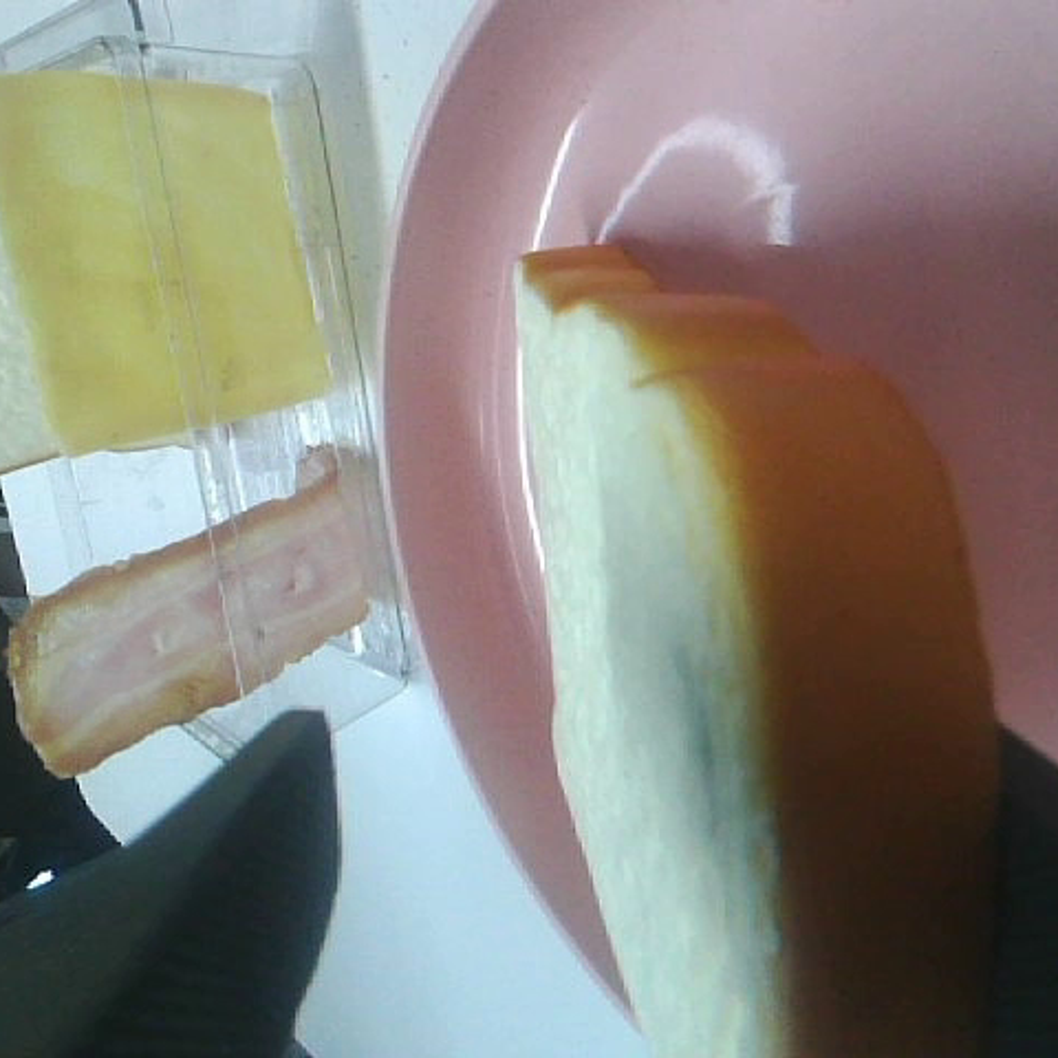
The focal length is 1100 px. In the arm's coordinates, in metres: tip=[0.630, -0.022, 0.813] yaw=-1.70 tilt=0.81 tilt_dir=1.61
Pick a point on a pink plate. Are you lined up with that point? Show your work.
Pink plate: at (1021, 203)
Where the gripper would land if lowered vertically: (938, 534)
Error right in the picture ≈ 0.001 m
Error up in the picture ≈ 0.049 m
Picture right, in the arm's axes = (cos(yaw), sin(yaw)) = (cos(-1.70), sin(-1.70)) = (-0.129, -0.992)
Picture up, in the arm's axes = (-sin(yaw), cos(yaw)) = (0.992, -0.129)
Move = error right · picture right + error up · picture up = 0.001 · (-0.129, -0.992) + 0.049 · (0.992, -0.129) = (0.048, -0.007) m
New position = tip + move = (0.630, -0.022) + (0.048, -0.007) = (0.678, -0.029) m
Distance to move = √(0.048² + (-0.007)²) = 0.049 m
Lined up (within 0.02 m)? 0.049 ≥ 0.02, so no
